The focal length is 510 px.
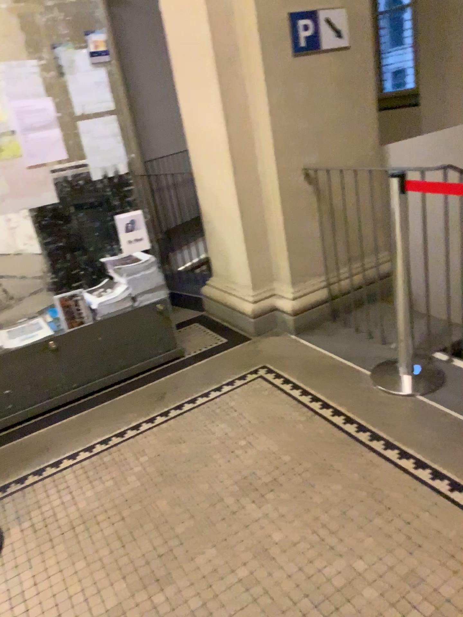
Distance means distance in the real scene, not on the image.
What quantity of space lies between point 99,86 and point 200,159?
2.66 feet

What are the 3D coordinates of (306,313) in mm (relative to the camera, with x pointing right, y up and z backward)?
(495, -76, -3311)

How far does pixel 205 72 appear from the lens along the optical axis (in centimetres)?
288

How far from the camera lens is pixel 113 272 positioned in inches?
117

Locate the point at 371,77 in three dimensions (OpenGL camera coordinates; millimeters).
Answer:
(897, 1430, -3230)

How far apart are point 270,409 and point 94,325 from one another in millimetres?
1143

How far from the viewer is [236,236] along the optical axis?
127 inches

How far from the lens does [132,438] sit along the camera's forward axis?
247 centimetres

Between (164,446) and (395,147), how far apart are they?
9.13 ft

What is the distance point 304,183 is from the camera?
312cm

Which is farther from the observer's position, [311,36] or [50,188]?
[311,36]

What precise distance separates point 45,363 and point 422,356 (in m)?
2.04

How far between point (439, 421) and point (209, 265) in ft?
6.62

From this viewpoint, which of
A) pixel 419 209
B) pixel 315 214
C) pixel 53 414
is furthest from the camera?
pixel 419 209

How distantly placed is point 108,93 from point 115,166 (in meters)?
0.37

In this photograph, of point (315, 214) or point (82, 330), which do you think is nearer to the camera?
point (82, 330)

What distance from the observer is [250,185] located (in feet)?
10.2

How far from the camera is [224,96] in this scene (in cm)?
295

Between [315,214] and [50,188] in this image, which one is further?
[315,214]

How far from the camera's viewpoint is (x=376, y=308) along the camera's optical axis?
329cm

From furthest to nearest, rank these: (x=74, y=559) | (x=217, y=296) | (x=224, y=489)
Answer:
(x=217, y=296) → (x=224, y=489) → (x=74, y=559)

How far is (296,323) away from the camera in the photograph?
10.8ft

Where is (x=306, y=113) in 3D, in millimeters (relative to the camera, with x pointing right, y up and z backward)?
(451, 1121, -3018)
